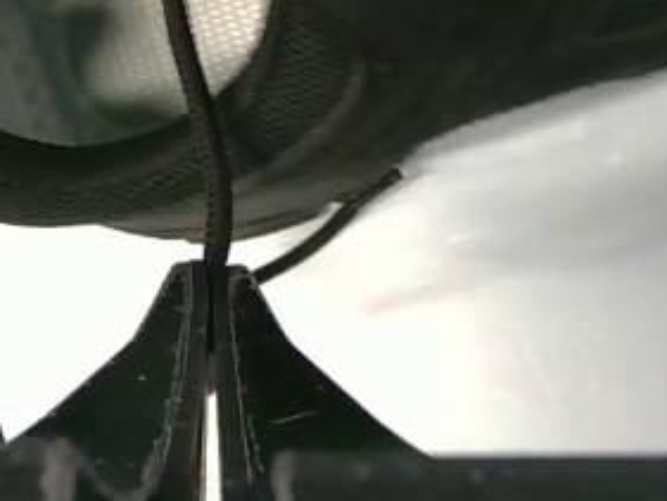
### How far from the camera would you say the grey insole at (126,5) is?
7.5 inches

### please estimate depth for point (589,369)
8.6 inches

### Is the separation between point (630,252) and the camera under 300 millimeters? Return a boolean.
true

